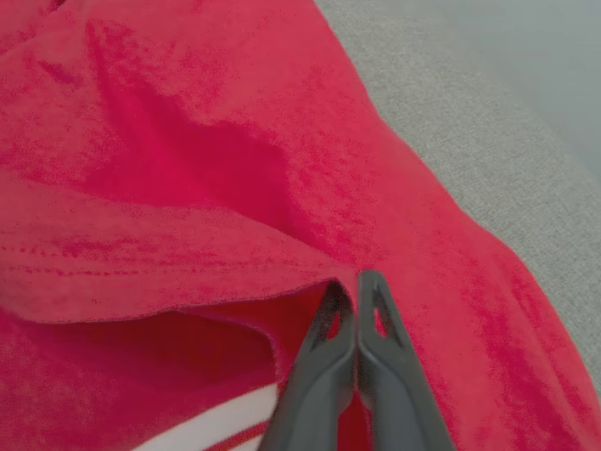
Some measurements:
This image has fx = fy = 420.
### From the camera's point of view, is the surface at x=234, y=184 more than 0.21 m away?
1: No
2: Yes
1

### Distance of the surface at x=163, y=195 relative to the surface at x=300, y=111?
1: 0.061 m
2: 0.029 m
1

### Given the surface at x=163, y=195 and the surface at x=471, y=162, return the one closer to the camera.
1: the surface at x=471, y=162
2: the surface at x=163, y=195
2

### In terms of depth, which comes first from the camera: the surface at x=300, y=111 or the surface at x=579, y=260?
1: the surface at x=300, y=111
2: the surface at x=579, y=260
1

### How far back from the lens is the surface at x=144, y=121?
1: 0.234 m
2: 0.158 m
3: 0.348 m
2

### How far is the surface at x=148, y=197 from me, looking through this camera?
1: 0.152 m
2: 0.332 m
1

